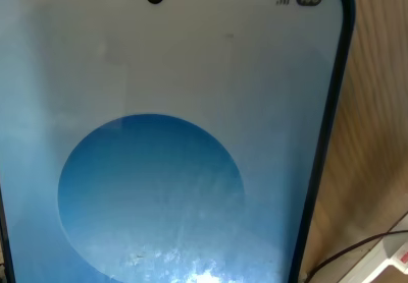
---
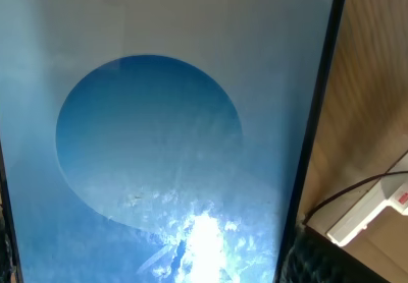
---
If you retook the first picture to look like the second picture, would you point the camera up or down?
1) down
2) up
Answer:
1
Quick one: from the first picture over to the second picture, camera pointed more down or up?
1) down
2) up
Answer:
1
